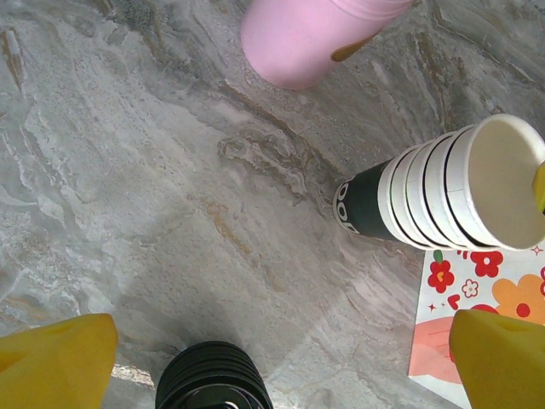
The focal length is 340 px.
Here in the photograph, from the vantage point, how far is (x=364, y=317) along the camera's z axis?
375mm

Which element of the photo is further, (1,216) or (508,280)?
(508,280)

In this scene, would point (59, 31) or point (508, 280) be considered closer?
point (59, 31)

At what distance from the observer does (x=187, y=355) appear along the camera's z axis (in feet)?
0.915

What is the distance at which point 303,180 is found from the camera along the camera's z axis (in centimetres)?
35.9

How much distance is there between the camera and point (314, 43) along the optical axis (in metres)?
0.272

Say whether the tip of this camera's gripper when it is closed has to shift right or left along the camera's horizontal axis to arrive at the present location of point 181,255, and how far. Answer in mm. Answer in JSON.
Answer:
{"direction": "left", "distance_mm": 90}

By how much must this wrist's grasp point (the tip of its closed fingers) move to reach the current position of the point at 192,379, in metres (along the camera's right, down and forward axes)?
(-0.060, 0.088, 0.141)

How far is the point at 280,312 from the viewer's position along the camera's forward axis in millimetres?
341

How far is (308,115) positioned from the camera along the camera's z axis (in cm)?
36.6

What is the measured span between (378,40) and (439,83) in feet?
0.341

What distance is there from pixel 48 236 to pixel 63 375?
24.8 centimetres

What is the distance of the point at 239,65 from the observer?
0.342 meters

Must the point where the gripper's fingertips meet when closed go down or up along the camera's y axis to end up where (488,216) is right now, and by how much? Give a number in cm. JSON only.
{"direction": "up", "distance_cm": 2.8}

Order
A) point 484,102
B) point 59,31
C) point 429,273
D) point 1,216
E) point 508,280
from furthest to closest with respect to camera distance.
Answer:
point 484,102 → point 429,273 → point 508,280 → point 59,31 → point 1,216

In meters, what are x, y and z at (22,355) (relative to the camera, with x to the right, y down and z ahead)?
(-0.053, 0.031, 0.069)

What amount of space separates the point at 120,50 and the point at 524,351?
1.146 feet

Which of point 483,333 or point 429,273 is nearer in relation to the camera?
point 483,333

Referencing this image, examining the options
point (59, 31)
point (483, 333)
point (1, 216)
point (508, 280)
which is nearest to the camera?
point (483, 333)

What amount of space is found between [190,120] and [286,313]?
216 millimetres

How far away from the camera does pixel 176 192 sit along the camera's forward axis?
0.313 m

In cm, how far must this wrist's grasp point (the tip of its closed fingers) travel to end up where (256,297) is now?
24.8

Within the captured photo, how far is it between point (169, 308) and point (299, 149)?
205 millimetres

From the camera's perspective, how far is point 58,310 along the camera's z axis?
0.898 feet

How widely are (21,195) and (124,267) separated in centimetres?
10.0

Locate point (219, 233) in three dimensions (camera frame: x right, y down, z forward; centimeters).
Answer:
(-5.6, 2.8, 32.4)

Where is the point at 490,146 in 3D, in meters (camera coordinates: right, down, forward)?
(0.134, -0.036, 0.207)
